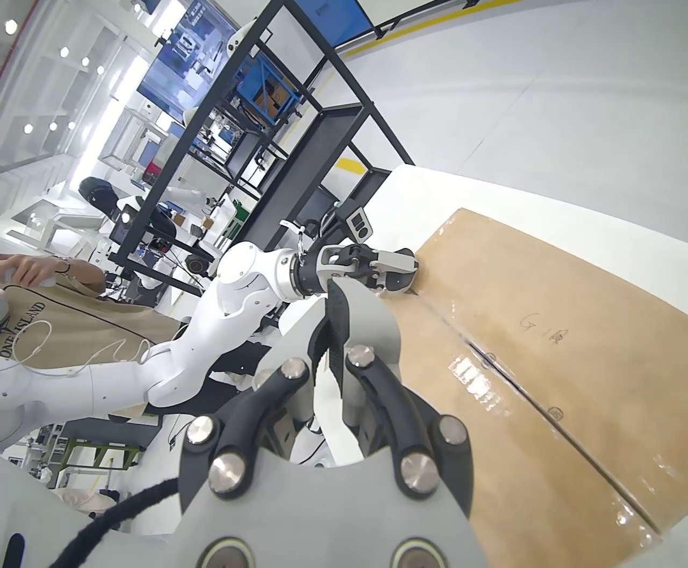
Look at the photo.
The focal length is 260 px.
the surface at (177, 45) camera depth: 277.1 cm
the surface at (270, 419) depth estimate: 7.2 cm
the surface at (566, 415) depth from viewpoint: 18.4 cm
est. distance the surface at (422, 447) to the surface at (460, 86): 209.3 cm
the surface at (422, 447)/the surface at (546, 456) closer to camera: the surface at (422, 447)
